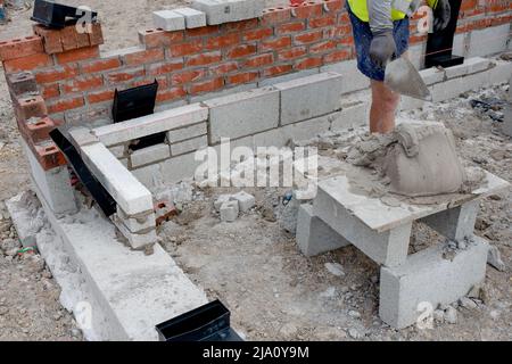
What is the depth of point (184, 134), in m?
4.742
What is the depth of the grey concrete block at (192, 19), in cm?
458.6
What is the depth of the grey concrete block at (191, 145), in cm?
479.7
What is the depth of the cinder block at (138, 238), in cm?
363.1
